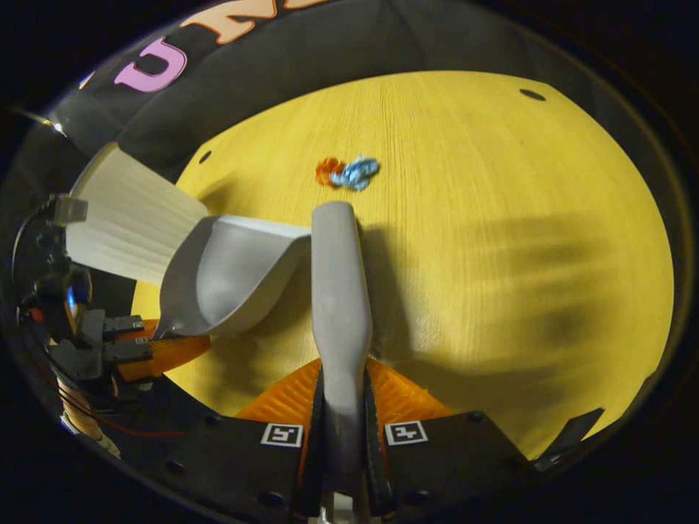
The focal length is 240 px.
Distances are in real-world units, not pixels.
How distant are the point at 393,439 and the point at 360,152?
31.9cm

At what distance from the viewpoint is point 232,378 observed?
0.227 metres

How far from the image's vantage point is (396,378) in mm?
115

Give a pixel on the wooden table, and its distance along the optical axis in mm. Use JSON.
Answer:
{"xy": [493, 218], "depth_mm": 188}

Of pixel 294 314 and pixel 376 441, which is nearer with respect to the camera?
pixel 376 441

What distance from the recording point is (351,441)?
0.264ft

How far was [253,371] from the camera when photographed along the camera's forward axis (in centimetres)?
22.0

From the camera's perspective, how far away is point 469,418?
66 millimetres

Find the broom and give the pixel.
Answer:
[338, 290]

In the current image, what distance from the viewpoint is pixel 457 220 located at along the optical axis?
202 millimetres

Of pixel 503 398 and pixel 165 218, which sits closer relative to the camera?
pixel 503 398

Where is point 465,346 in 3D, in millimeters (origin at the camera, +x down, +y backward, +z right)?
(71, -161, 92)

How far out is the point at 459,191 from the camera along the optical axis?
0.689 ft

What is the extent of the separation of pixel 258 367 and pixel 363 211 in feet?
0.719

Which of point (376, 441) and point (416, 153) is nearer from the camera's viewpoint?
point (376, 441)

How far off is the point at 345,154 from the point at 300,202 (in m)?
0.096

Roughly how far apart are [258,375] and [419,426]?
0.207 meters

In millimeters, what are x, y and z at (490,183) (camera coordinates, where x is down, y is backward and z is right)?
(-94, -201, 143)

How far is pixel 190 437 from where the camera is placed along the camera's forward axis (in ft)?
0.152
